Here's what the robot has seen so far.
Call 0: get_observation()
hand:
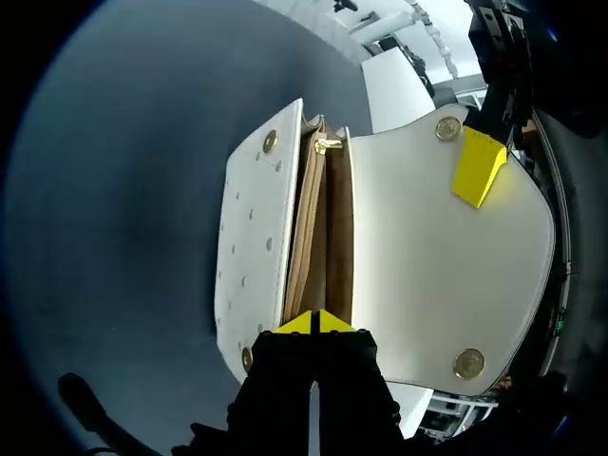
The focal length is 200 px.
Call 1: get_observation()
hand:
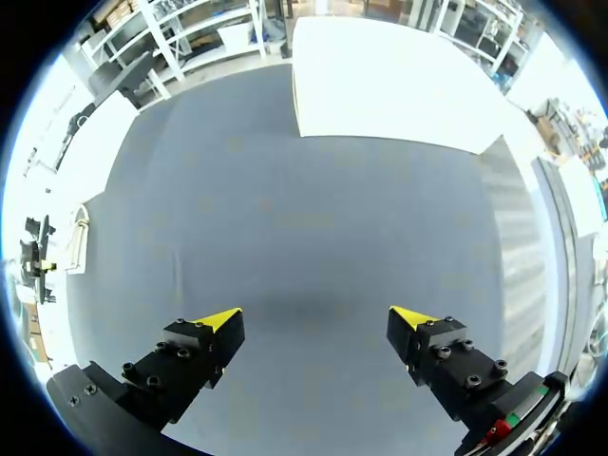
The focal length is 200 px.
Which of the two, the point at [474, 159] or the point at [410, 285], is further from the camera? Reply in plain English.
The point at [474, 159] is the farther one.
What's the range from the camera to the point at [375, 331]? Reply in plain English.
22.6 centimeters.
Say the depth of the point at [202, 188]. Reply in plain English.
28.6 centimeters from the camera.
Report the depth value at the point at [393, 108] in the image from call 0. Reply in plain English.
About 38.3 centimeters from the camera.
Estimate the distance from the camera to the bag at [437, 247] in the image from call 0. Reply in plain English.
About 11.1 centimeters.
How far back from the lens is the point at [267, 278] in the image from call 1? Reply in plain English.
About 24.8 centimeters from the camera.
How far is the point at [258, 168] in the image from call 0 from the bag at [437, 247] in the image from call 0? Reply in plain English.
Around 13.1 centimeters, point to point.
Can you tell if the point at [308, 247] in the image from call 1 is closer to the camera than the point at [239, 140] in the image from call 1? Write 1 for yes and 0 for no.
1
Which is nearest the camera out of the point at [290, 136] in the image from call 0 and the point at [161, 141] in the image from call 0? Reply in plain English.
The point at [290, 136] in the image from call 0, by the look of it.
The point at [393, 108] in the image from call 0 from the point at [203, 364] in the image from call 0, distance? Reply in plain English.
It comes to 58.2 centimeters.
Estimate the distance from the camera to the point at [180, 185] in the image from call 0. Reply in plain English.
15.9 centimeters from the camera.
